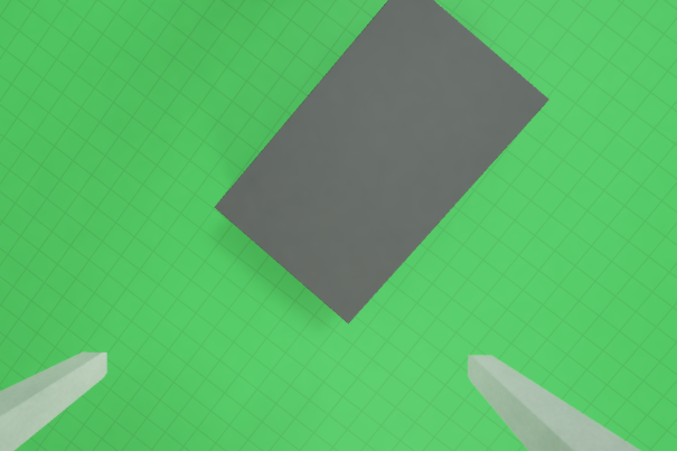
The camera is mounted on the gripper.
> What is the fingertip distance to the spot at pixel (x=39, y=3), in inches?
Measured at the fingertips, my distance to the spot at pixel (x=39, y=3) is 13.9 in.
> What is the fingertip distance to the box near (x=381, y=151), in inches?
Measured at the fingertips, my distance to the box near (x=381, y=151) is 5.7 in.
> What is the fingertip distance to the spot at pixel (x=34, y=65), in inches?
Measured at the fingertips, my distance to the spot at pixel (x=34, y=65) is 13.0 in.
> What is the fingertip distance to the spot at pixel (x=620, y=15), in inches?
Measured at the fingertips, my distance to the spot at pixel (x=620, y=15) is 13.6 in.
